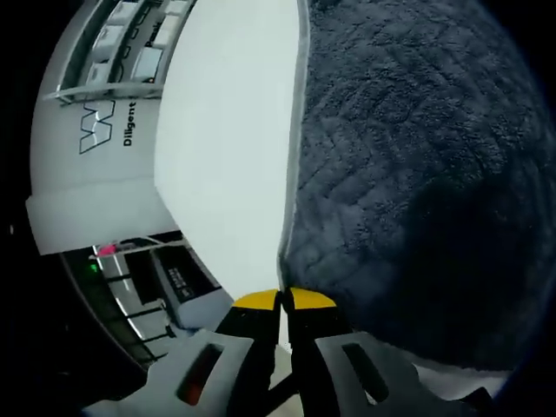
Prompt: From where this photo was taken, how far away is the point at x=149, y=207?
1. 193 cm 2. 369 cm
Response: 1.

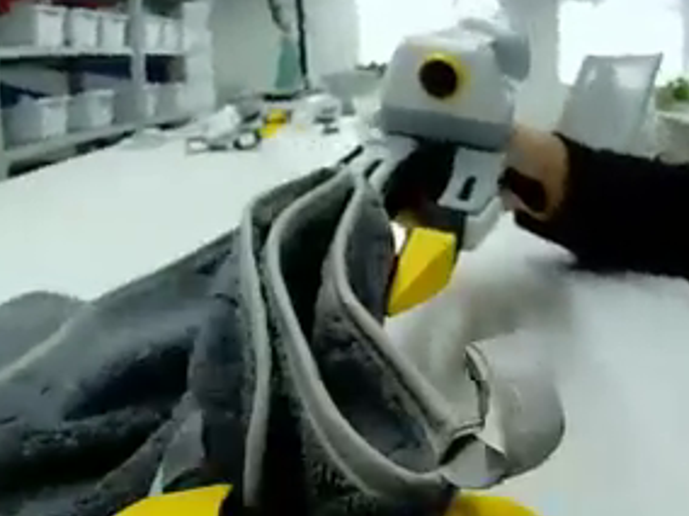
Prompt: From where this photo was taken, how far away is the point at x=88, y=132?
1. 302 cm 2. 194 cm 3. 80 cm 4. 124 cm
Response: 1.

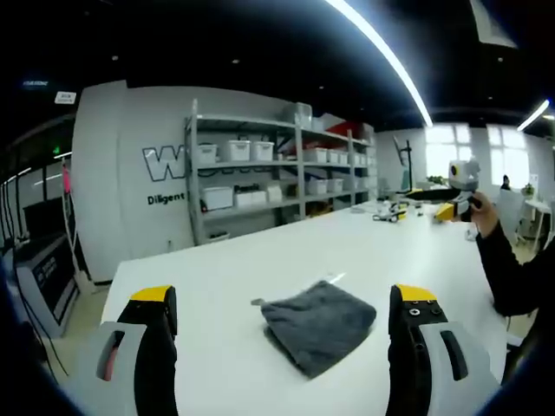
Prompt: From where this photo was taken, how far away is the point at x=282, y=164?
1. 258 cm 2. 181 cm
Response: 1.

